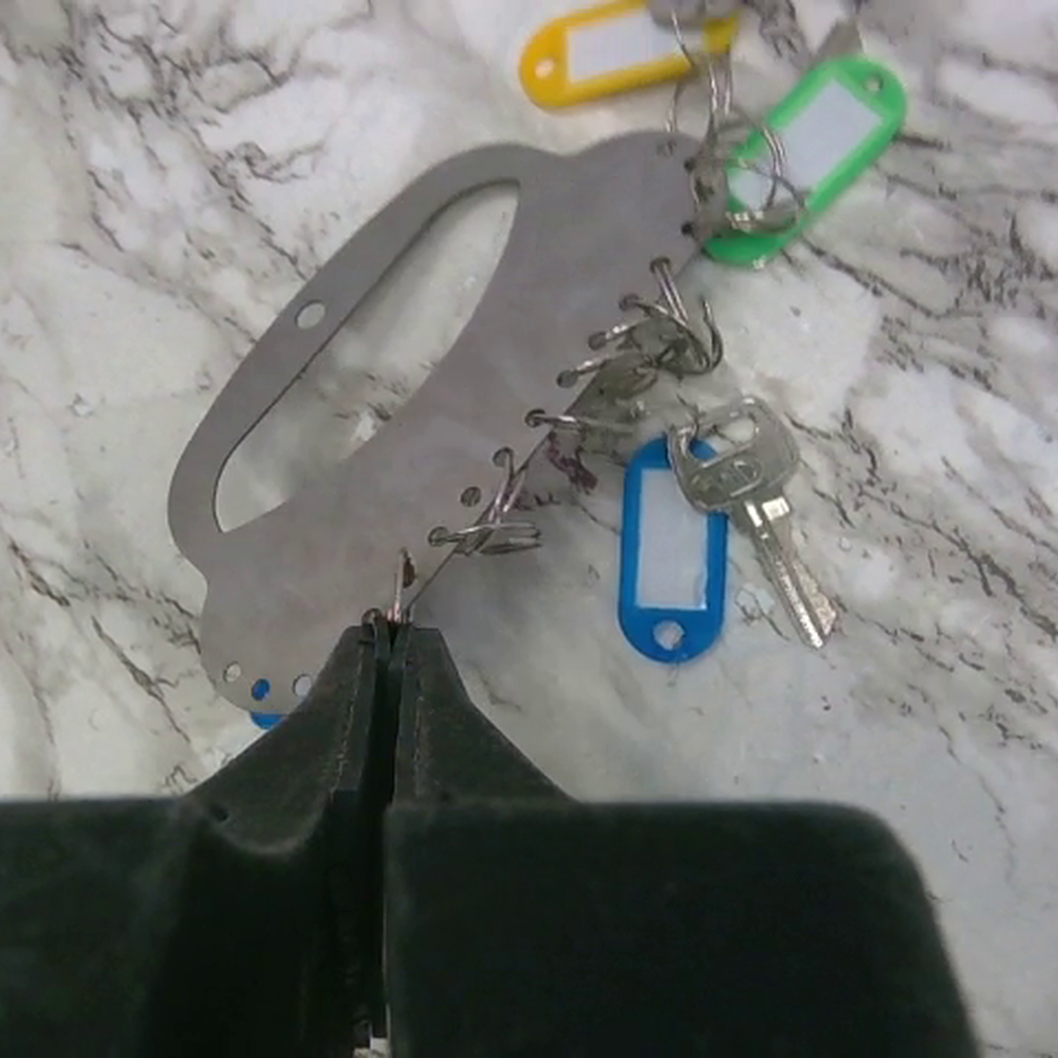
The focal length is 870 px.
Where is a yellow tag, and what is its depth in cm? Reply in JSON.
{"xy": [609, 49], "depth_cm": 19.7}
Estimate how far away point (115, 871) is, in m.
0.032
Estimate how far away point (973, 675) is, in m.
0.165
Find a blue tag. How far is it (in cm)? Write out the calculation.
Location: (673, 563)
Endpoints: (623, 548), (726, 554)
Size in the image = √((726 - 623)² + (554 - 548)²) = 103 px
Physical size ≈ 2.2 cm
Distance = focal length · physical size / size in the image = 870 · 2.2 / 103 = 18.6 cm
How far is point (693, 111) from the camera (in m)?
0.189
